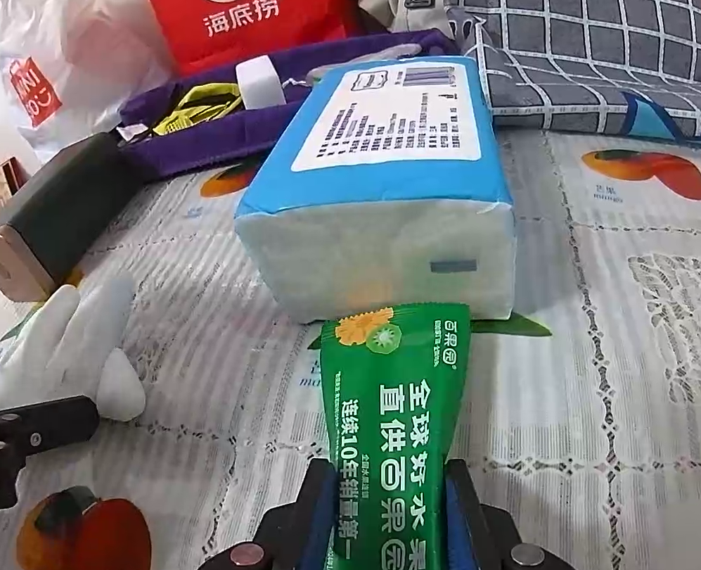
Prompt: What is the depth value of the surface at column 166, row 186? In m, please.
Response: 0.311 meters

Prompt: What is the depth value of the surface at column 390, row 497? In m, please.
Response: 0.104 meters

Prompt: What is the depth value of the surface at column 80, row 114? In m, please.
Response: 0.456 meters

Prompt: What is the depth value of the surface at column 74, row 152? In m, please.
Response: 0.275 meters

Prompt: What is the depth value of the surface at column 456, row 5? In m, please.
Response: 0.317 meters

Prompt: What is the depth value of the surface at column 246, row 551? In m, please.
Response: 0.070 meters

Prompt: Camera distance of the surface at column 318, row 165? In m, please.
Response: 0.145 meters

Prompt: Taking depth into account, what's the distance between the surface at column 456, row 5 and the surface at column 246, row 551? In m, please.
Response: 0.404 meters

